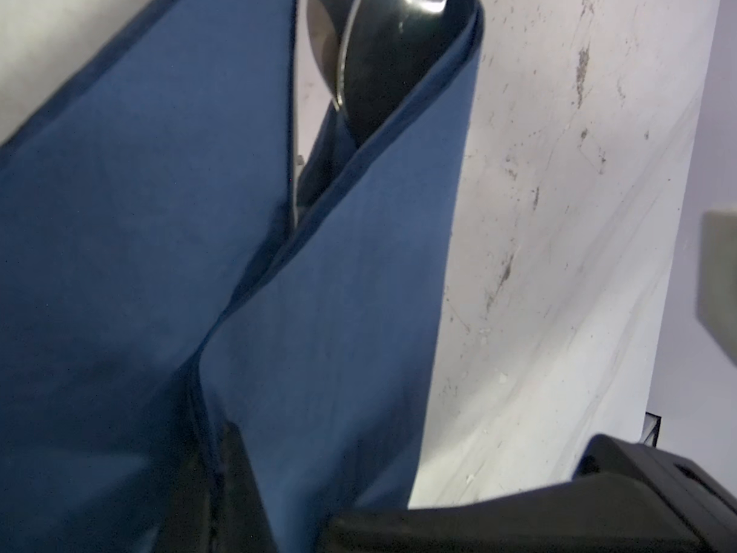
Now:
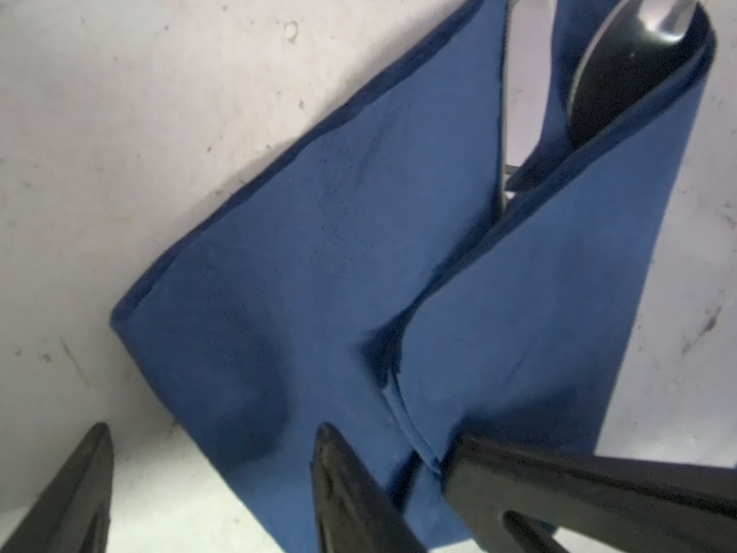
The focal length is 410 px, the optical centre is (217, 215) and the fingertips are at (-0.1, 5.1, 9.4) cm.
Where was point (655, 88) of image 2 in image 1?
[434, 64]
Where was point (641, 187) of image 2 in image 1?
[433, 167]
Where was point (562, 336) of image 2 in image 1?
[369, 352]
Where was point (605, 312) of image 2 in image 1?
[412, 317]
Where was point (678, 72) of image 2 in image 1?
[454, 44]
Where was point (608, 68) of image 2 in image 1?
[376, 43]
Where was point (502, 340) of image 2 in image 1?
[305, 384]
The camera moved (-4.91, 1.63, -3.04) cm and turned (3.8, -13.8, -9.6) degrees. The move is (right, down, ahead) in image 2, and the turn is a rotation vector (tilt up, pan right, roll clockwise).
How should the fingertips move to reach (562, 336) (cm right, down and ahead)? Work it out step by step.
Same point in image 1: (369, 352)
Lens distortion: small
Without the rotation = (369, 352) rotated by (-3.8, 13.8, 9.6) degrees = (468, 439)
Disparity in y = 439 - 336 = 103 px
Pixels from centre = 439 - 215 = 224 px
Depth = (focal length * move down - pixels from centre * move ahead) / disparity = (410 * 1.63 - 224 * (-3.04)) / 103 = (668.3 - (-680.96)) / 103 = 1349.26 / 103 = 13.1 cm
Right of the camera: about 11.1 cm
Down from the camera: about 3.6 cm
From the fingertips = (right, down, depth) - fingertips = (11.1, 3.6, 13.1) - (-0.1, 5.1, 9.4) = (11.2, -1.5, 3.7) cm
Between the fingers? no
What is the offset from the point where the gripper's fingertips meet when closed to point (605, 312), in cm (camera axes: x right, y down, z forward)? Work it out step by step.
Same point in image 1: (412, 317)
Lens distortion: small
Without the rotation = (412, 317) rotated by (-3.8, 13.8, 9.6) degrees = (530, 412)
Disparity in y = 412 - 312 = 100 px
Pixels from centre = 412 - 215 = 197 px
Depth = (focal length * move down - pixels from centre * move ahead) / disparity = (410 * 1.63 - 197 * (-3.04)) / 100 = (668.3 - (-598.88)) / 100 = 1267.18 / 100 = 12.7 cm
Right of the camera: about 12.1 cm
Down from the camera: about 2.8 cm
From the fingertips = (right, down, depth) - fingertips = (12.1, 2.8, 12.7) - (-0.1, 5.1, 9.4) = (12.2, -2.3, 3.3) cm
Between the fingers? no
